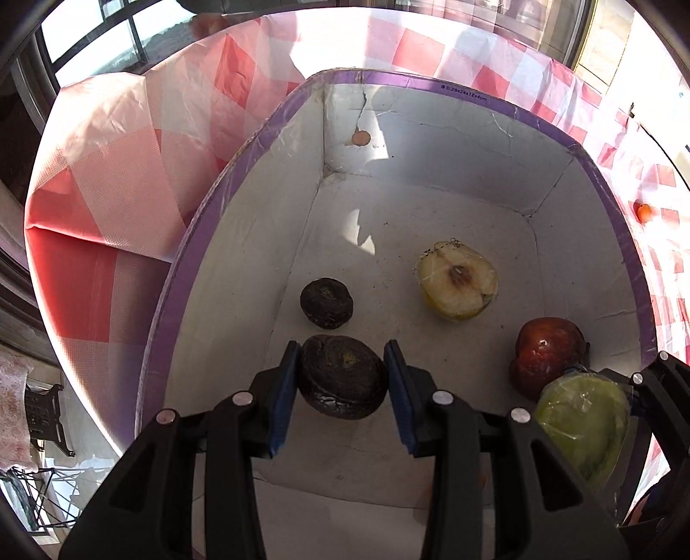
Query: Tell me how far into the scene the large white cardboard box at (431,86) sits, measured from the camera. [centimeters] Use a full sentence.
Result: The large white cardboard box at (431,86) sits 16.4cm from the camera.
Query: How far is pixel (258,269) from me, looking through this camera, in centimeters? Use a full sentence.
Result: The depth of pixel (258,269) is 16.1cm.
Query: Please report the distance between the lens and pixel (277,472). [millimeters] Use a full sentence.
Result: Relative to the camera, pixel (277,472) sits at a depth of 151mm.
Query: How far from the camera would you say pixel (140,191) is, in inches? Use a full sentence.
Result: Relative to the camera, pixel (140,191) sits at a depth of 3.1in.
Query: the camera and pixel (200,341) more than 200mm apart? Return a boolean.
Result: False
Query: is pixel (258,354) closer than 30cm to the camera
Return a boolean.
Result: True
